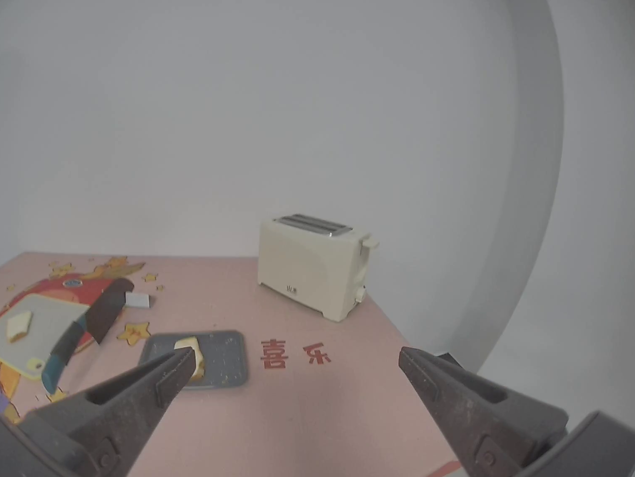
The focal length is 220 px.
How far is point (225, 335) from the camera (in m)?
0.336
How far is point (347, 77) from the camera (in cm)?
52.3
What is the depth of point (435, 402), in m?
0.063
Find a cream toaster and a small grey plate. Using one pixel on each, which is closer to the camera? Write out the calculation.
Cream toaster: pixel (314, 261), depth ≈ 40.0 cm
Small grey plate: pixel (222, 346), depth ≈ 31.8 cm
Compare the depths: 31.8 < 40.0
Closer: small grey plate
